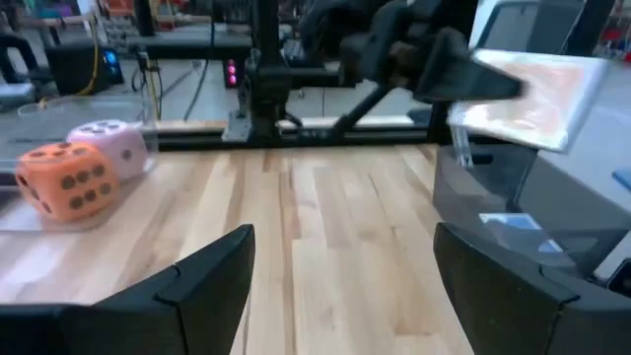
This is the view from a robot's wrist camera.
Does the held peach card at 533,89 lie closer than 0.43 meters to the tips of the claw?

Yep

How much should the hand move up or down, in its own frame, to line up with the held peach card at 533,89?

0.039 meters up

